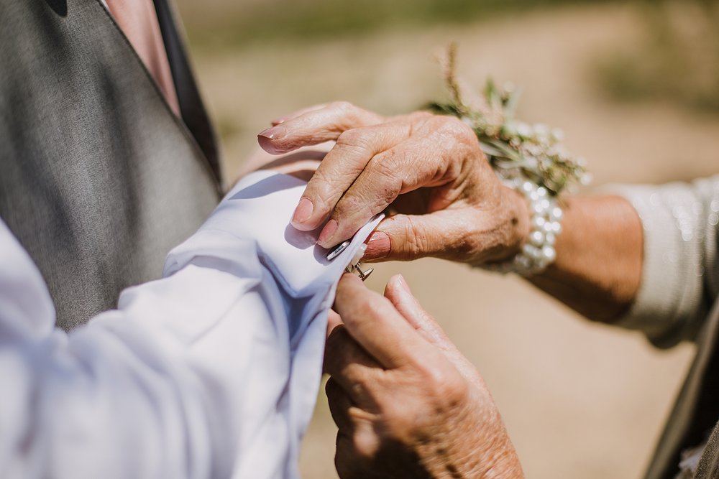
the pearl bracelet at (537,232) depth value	0.473 m
